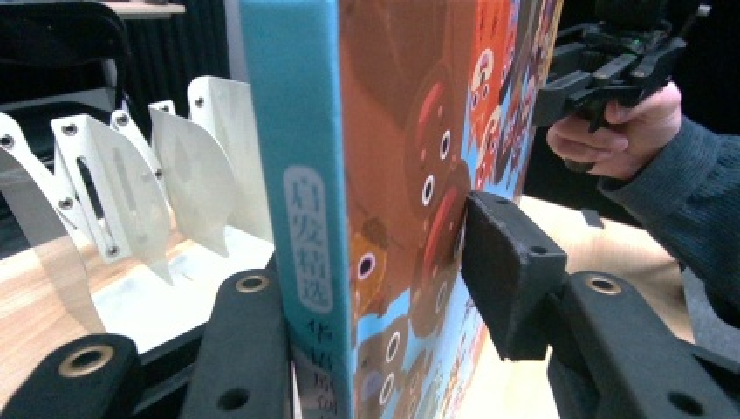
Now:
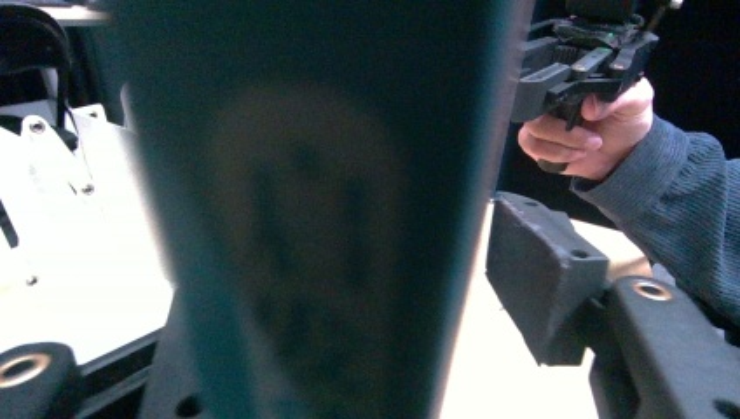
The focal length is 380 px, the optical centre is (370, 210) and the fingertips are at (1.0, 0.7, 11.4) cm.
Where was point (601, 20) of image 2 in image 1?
[627, 26]
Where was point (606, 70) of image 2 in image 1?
[628, 77]
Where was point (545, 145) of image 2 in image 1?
[571, 145]
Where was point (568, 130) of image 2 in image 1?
[591, 132]
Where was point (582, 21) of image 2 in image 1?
[610, 28]
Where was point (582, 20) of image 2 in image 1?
[610, 26]
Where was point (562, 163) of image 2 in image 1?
[588, 163]
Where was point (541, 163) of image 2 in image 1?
[568, 162]
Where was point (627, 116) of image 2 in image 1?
[653, 119]
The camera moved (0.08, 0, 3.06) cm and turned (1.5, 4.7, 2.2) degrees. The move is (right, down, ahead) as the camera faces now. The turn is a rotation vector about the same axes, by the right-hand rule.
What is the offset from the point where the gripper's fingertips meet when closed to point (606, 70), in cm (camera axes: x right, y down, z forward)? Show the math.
Same point in image 1: (628, 77)
Lens distortion: small
Without the rotation = (628, 77) rotated by (-1.5, -4.7, -2.2) degrees = (578, 86)
Disparity in x = 578 - 606 = -28 px
Pixels from centre = 578 - 370 = 208 px
Depth = (focal length * move right - pixels from centre * move ahead) / disparity = (380 * 0.08 - 208 * 3.06) / (-28) = (30.4 - 636.48) / (-28) = -606.08 / (-28) = 21.6 cm
Right of the camera: about 13.6 cm
Down from the camera: about -8.0 cm
Offset = (right, down, depth) - fingertips = (13.6, -8.0, 21.6) - (1.0, 0.7, 11.4) = (12.6, -8.7, 10.2) cm
Between the fingers? no
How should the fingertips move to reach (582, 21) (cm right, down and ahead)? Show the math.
Same point in image 1: (610, 28)
Lens distortion: small
Without the rotation = (610, 28) rotated by (-1.5, -4.7, -2.2) degrees = (560, 40)
Disparity in x = 560 - 582 = -22 px
Pixels from centre = 560 - 370 = 190 px
Depth = (focal length * move right - pixels from centre * move ahead) / disparity = (380 * 0.08 - 190 * 3.06) / (-22) = (30.4 - 581.4) / (-22) = -551 / (-22) = 25.0 cm
Right of the camera: about 14.1 cm
Down from the camera: about -12.5 cm
Offset = (right, down, depth) - fingertips = (14.1, -12.5, 25.0) - (1.0, 0.7, 11.4) = (13.1, -13.2, 13.6) cm
Between the fingers? no
